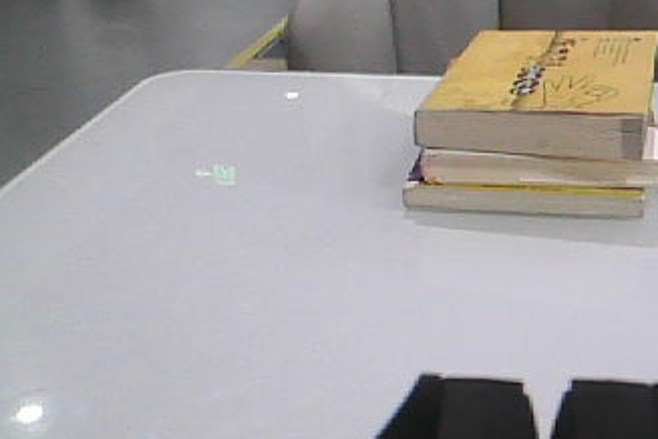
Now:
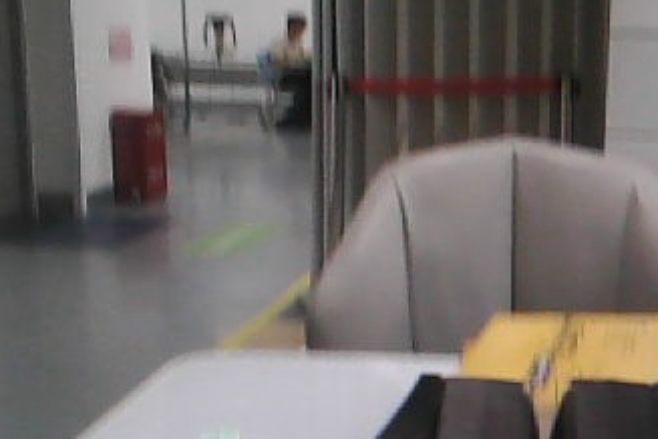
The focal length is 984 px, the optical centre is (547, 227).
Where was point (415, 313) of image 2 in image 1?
[399, 34]
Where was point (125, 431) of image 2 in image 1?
[104, 138]
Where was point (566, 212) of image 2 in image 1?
out of view
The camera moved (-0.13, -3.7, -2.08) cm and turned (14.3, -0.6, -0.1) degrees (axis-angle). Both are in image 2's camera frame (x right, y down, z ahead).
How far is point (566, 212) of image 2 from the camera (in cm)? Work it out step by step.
Same point in image 1: out of view, so can't triangulate
Depth ~ 120.8 cm
